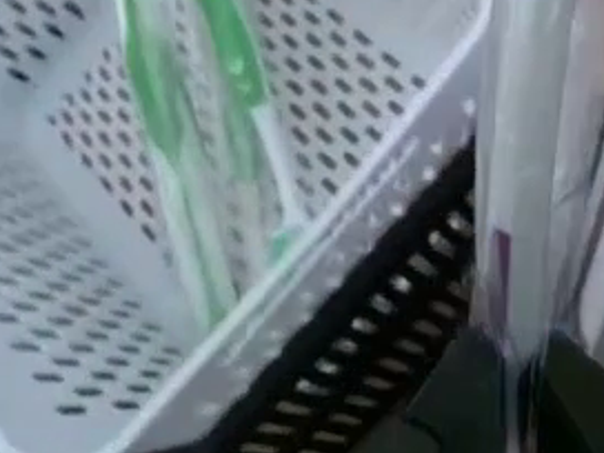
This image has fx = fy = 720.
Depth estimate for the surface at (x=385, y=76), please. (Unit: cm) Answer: 24 centimetres or so.
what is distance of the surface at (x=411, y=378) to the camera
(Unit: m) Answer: The camera is 0.21 metres from the surface at (x=411, y=378).
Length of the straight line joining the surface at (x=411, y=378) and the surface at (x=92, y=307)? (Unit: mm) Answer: Roughly 97 millimetres in a straight line.
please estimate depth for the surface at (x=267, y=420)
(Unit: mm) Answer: Looks like 180 millimetres.
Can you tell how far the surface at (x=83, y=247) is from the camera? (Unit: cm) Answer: The depth is 26 centimetres.
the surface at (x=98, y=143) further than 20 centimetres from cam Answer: Yes
